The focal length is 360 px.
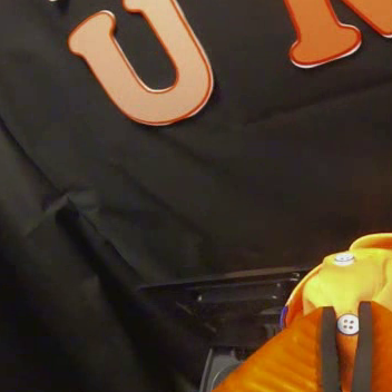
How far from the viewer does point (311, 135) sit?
2.025ft

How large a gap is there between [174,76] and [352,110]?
33.4 centimetres

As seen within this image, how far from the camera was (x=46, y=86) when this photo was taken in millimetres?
823

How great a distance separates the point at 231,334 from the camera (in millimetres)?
591

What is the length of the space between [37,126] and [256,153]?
57.3cm

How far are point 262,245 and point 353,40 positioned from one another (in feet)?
1.968

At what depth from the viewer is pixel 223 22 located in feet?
1.765

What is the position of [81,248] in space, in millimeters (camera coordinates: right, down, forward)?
(-313, 155, 934)

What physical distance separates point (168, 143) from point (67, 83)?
308 millimetres

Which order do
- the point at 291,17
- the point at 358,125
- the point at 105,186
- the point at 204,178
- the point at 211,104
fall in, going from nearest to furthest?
the point at 291,17 → the point at 358,125 → the point at 211,104 → the point at 204,178 → the point at 105,186

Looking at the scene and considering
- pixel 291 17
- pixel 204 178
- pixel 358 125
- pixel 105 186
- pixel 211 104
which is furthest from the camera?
pixel 105 186

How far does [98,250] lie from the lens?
3.158 ft

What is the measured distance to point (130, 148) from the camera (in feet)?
2.770

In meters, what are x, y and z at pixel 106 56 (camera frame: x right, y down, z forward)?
(-0.207, -0.307, 0.689)

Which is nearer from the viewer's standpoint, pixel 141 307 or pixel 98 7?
pixel 98 7

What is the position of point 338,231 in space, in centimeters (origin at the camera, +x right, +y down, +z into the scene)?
(31.1, 9.6, 76.0)

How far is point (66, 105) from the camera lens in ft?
2.757

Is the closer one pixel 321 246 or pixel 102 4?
pixel 102 4

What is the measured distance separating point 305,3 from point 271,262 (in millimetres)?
710

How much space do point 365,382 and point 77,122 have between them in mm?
891

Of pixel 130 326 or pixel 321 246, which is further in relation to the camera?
pixel 130 326

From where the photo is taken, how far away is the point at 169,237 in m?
1.016

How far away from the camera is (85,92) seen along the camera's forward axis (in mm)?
789
